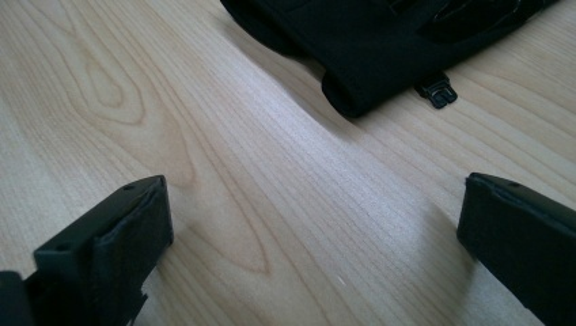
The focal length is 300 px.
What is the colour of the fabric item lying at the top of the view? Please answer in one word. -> Black
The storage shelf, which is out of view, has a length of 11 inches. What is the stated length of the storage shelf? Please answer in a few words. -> 11 inches
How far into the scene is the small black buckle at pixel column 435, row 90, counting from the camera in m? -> about 0.120m
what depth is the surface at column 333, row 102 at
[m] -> about 0.119m
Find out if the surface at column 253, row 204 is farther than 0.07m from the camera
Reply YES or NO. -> YES
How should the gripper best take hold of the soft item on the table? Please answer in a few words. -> Pinch its nearest edge gently.
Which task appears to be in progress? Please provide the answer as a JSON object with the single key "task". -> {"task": "approaching a fabric item on a table with an open gripper"}
